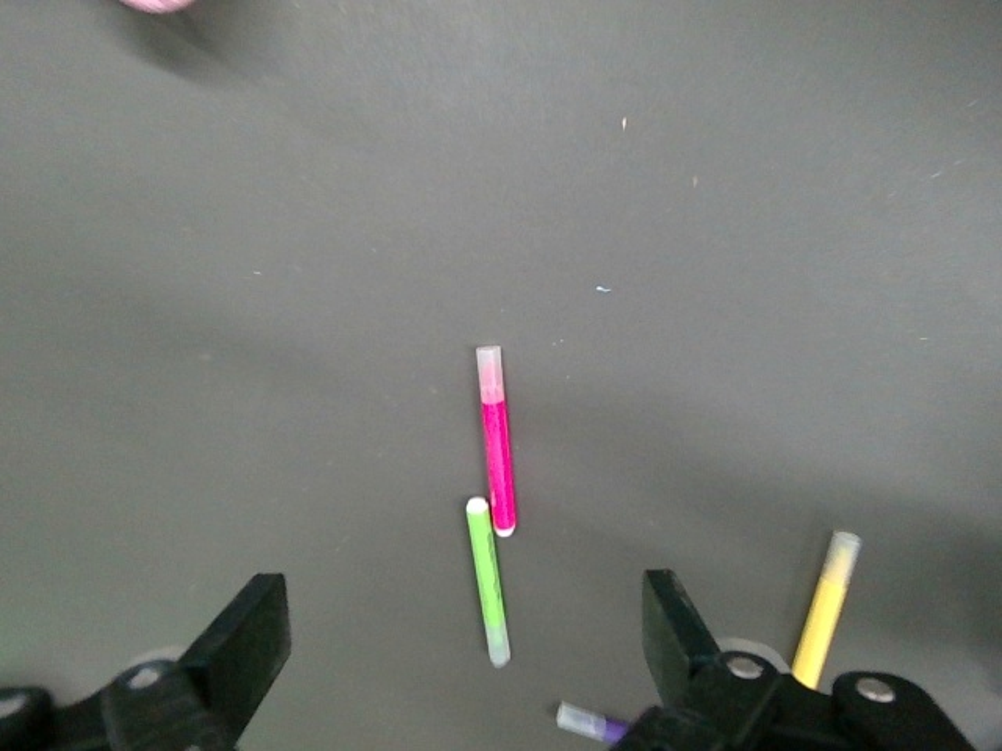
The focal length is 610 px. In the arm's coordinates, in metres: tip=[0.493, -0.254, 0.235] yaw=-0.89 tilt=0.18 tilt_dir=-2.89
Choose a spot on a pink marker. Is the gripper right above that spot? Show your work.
Pink marker: at (489, 355)
Going straight down, the gripper lands at: (517, 385)
Gap right in the picture ≈ -0.017 m
Gap up in the picture ≈ 0.022 m
Picture right, in the arm's axes = (cos(yaw), sin(yaw)) = (cos(-0.89), sin(-0.89)) = (0.629, -0.777)
Picture up, in the arm's axes = (-sin(yaw), cos(yaw)) = (0.777, 0.629)
Move = gap right · picture right + gap up · picture up = -0.017 · (0.629, -0.777) + 0.022 · (0.777, 0.629) = (0.006, 0.027) m
New position = tip + move = (0.493, -0.254) + (0.006, 0.027) = (0.499, -0.227) m
Distance to move = √(0.006² + 0.027²) = 0.028 m
Lined up (within 0.02 m)? 0.028 ≥ 0.02, so no
